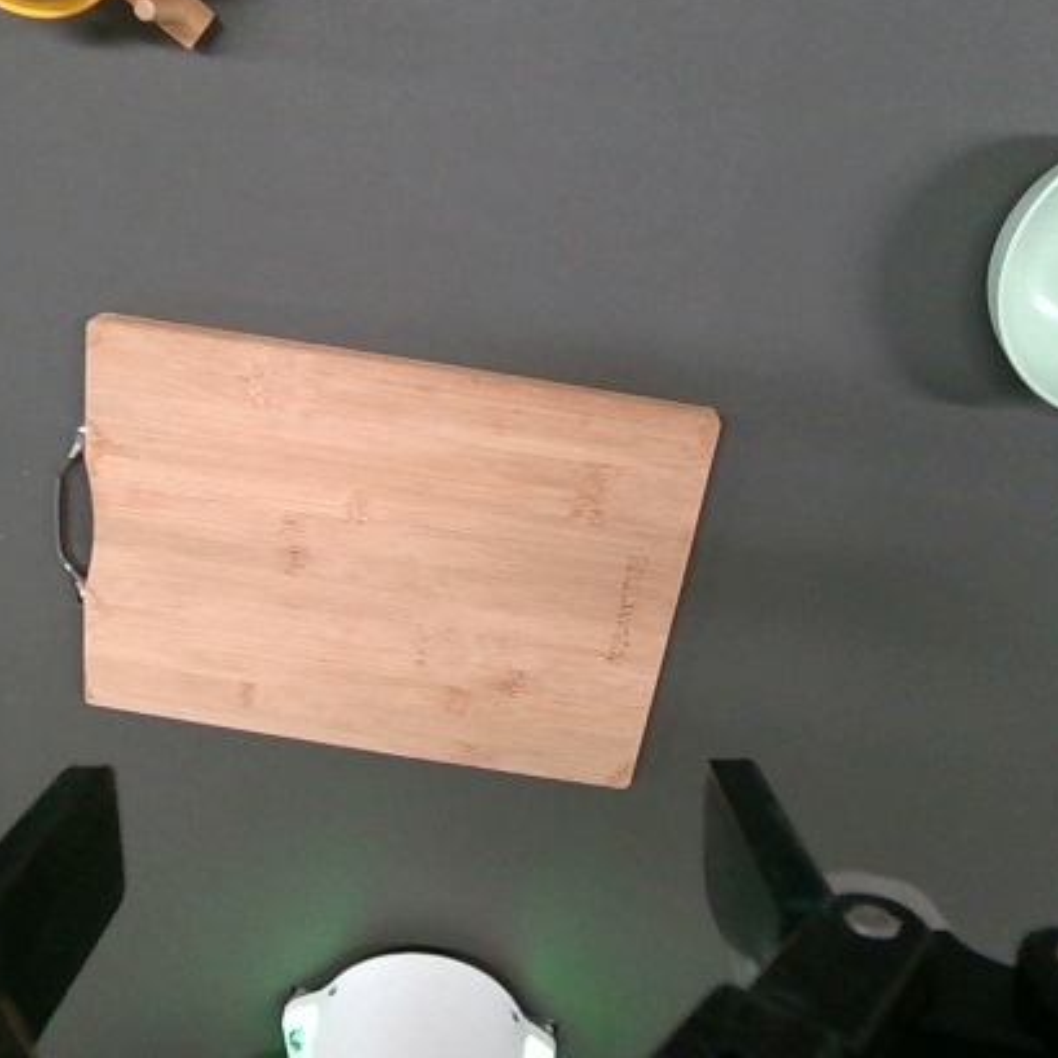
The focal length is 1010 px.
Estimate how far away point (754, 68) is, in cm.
46.9
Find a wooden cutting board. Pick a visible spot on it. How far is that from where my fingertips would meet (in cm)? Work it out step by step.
Where the fingertips would meet: pixel (415, 827), depth ≈ 16.4 cm
Wooden cutting board: pixel (358, 552), depth ≈ 55.1 cm
Forward = object depth − fingertip depth = 55.1 − 16.4 = 38.7 cm
Right of the fingertips ≈ -5.6 cm
Down from the fingertips ≈ -0.5 cm
Straight-line distance = √(forward² + right² + down²) = √(38.7² + (-5.6)² + (-0.5)²) = 39.1 cm
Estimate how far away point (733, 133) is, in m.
0.48
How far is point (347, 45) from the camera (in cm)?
47.4
